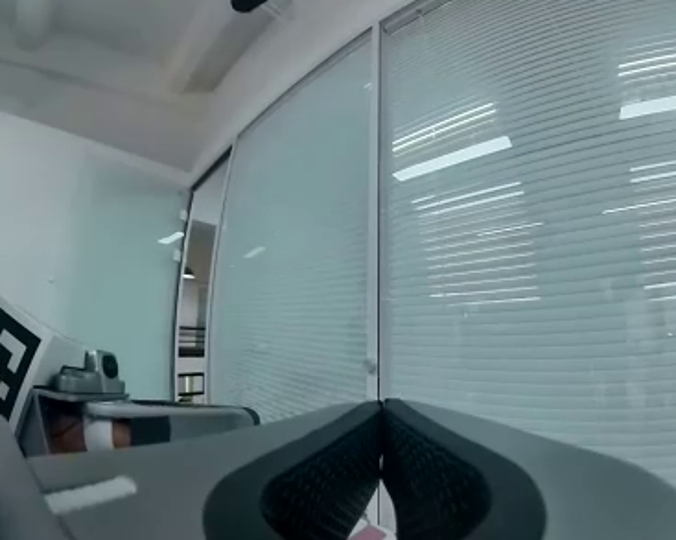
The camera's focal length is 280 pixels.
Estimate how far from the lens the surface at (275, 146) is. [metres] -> About 1.439 metres.
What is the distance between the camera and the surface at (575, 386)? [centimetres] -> About 39.4 centimetres.
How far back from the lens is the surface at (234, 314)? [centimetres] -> About 148.4 centimetres.
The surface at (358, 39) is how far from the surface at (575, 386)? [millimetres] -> About 1527 millimetres.
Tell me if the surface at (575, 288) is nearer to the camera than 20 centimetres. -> No.
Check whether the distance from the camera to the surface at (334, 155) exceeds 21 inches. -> Yes.
